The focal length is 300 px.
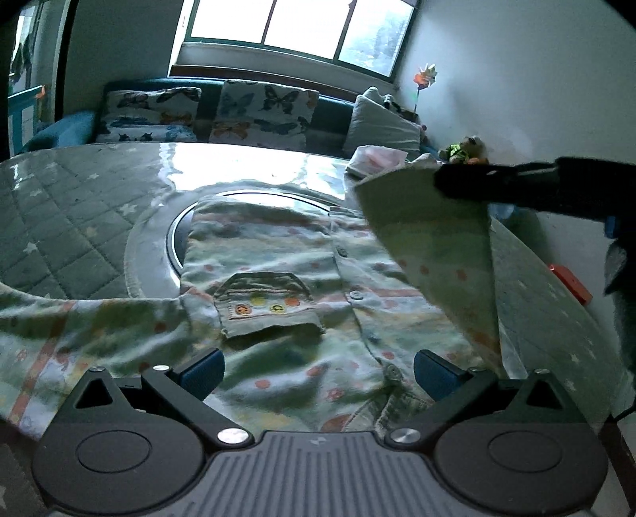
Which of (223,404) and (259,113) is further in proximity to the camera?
(259,113)

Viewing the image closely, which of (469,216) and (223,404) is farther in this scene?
(223,404)

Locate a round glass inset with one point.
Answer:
[175, 238]

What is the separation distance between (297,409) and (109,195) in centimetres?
34.7

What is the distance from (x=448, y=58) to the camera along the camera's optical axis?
6.125ft

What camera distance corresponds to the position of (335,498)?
0.04 m

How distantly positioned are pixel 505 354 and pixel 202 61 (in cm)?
269.6

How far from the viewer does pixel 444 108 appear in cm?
203.5

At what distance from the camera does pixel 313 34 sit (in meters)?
2.06

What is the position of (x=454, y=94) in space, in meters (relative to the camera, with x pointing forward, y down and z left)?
(1.902, -1.516, -1.098)

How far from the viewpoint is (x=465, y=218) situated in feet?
0.43

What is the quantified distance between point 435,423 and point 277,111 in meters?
1.90

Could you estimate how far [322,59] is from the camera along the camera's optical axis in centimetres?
224.0

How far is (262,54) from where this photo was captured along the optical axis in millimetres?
1959

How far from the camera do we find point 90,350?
15.0 centimetres

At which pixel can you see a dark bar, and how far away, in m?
(517,186), 0.100 m

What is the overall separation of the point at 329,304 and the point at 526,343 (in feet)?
0.82

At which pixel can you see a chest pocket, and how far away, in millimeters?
(266,302), 234 millimeters

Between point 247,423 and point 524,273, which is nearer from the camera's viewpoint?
point 247,423

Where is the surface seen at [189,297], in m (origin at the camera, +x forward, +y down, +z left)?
(0.199, 0.014, 0.096)
